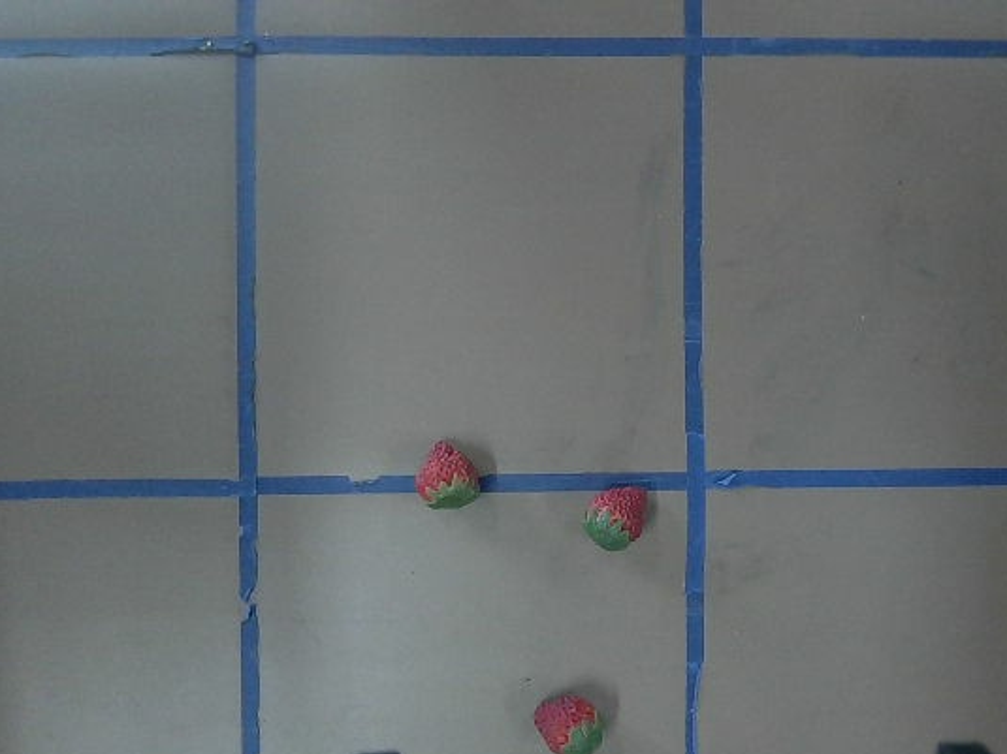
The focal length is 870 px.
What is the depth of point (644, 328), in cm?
47.7
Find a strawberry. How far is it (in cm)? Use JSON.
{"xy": [567, 722], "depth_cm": 45.7}
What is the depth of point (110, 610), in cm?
47.2
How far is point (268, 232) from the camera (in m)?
0.47
